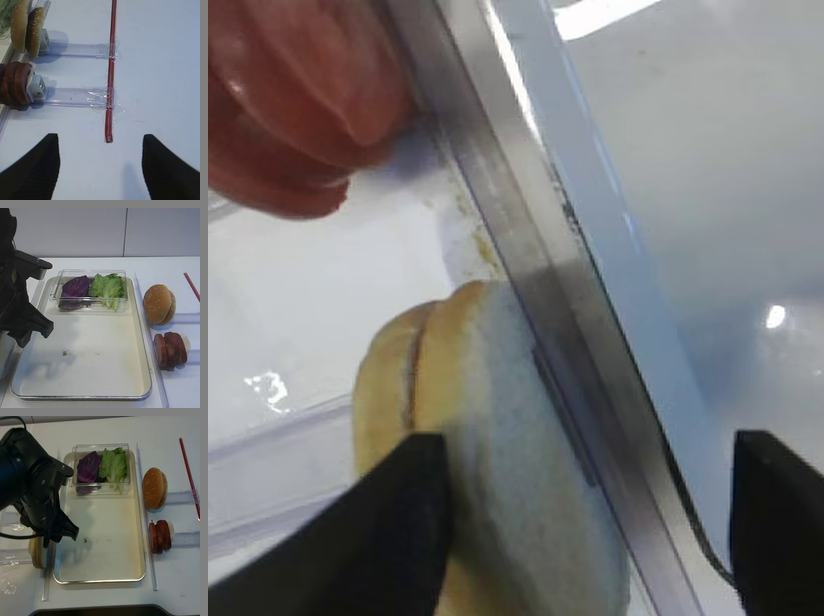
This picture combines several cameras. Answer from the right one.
**Question:** What distance is the bun halves @ (502, 516) from the camera at (cm)? Roughly is fine.
**Answer:** 13 cm

**Question:** To get the bun halves @ (502, 516) straight ahead of the gripper, up or down in its camera view?
**Answer:** down

